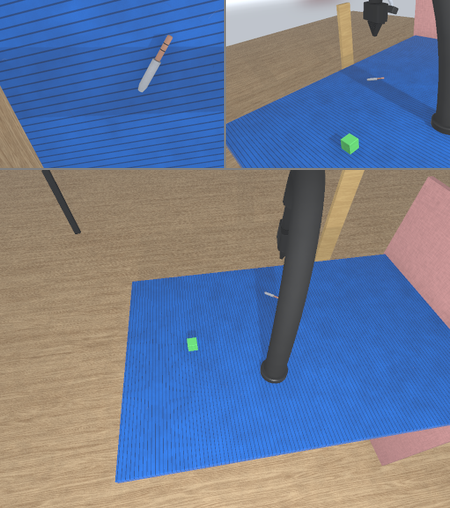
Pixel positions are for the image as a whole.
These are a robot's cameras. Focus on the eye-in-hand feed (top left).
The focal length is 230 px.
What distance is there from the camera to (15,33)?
26.8 cm

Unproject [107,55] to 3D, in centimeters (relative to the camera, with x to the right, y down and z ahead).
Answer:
(-0.4, -3.2, 26.5)

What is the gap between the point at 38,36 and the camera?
26.7 centimetres

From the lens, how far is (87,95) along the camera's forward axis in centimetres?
28.8

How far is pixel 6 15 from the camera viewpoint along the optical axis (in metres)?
0.262

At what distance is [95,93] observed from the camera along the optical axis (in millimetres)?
286

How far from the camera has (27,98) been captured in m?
0.299

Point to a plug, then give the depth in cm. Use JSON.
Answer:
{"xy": [154, 65], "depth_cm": 25.3}

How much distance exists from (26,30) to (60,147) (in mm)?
160

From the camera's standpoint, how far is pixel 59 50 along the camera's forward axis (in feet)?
0.886

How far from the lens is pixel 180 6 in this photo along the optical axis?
23.7 cm

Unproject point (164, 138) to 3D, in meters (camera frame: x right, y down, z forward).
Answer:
(0.071, 0.074, 0.300)
